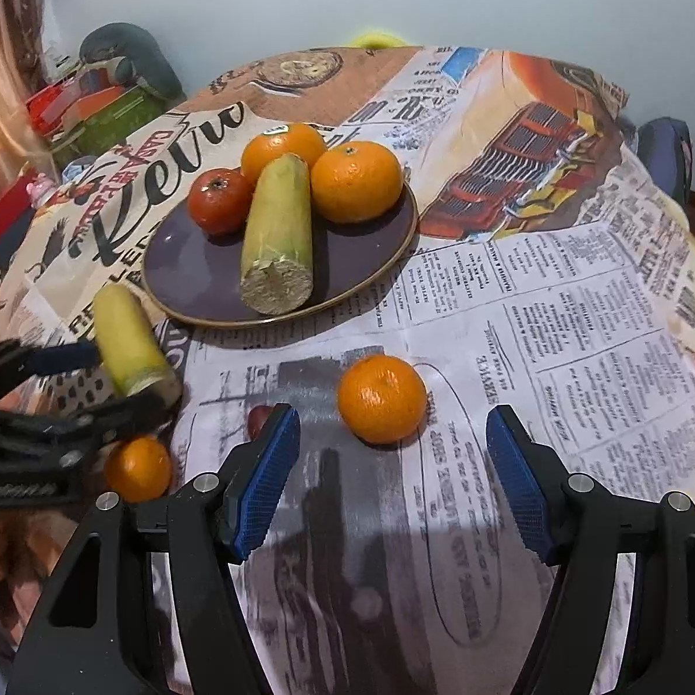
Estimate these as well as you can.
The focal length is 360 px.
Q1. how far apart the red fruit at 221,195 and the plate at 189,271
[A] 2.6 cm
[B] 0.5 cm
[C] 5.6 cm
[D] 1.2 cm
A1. [C] 5.6 cm

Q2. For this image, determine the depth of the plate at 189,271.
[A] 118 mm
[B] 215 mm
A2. [B] 215 mm

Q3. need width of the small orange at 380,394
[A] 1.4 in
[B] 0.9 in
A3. [A] 1.4 in

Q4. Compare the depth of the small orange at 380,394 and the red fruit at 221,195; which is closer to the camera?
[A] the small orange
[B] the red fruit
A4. [A] the small orange

